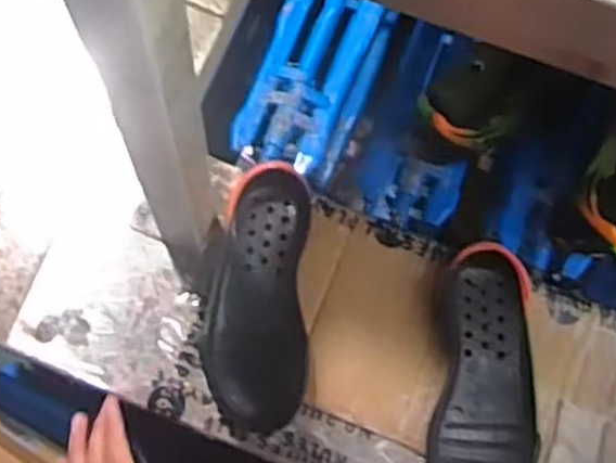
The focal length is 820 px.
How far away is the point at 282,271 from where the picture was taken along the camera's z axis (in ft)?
2.393

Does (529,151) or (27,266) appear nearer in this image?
(27,266)

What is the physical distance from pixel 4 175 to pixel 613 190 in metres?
0.561

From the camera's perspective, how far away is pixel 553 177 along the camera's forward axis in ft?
2.748

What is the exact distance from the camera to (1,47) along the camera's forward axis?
2.593ft

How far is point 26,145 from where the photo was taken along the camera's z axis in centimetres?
77.9

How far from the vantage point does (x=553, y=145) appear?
33.95 inches

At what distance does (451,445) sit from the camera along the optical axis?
2.297 feet

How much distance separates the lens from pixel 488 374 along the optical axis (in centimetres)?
71.6

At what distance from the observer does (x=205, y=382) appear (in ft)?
2.388

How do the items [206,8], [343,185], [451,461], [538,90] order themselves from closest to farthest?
[206,8] → [451,461] → [538,90] → [343,185]

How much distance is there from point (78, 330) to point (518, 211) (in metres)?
0.438

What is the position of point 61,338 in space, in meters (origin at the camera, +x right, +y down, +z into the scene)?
(-0.225, 0.098, 0.742)

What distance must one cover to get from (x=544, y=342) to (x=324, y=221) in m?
0.223

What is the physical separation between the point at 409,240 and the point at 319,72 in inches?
8.54

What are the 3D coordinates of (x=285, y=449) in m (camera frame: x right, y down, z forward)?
(-0.020, 0.190, 0.718)

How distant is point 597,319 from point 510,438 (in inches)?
5.53

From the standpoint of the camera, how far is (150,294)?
29.50 inches

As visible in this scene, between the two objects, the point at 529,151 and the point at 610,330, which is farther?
the point at 529,151

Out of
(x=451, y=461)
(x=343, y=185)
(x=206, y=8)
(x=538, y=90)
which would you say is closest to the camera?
(x=206, y=8)

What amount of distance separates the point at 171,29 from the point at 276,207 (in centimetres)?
36.2

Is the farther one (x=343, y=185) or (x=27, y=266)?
(x=343, y=185)

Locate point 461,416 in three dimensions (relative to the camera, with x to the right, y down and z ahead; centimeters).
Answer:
(13.0, 15.7, 70.7)
